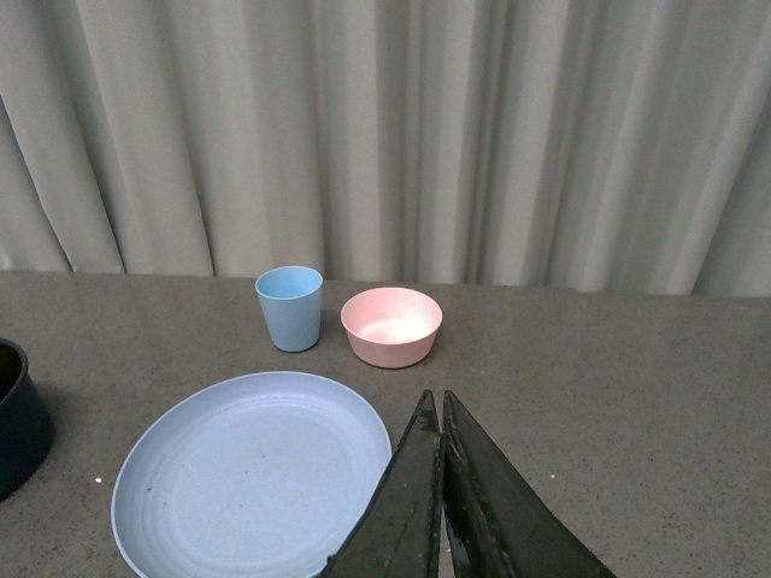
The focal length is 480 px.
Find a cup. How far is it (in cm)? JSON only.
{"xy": [295, 313], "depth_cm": 54.0}
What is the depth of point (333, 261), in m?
0.74
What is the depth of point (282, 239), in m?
0.69
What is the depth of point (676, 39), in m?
0.55
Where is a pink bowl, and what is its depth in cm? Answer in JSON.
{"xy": [392, 324], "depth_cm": 62.0}
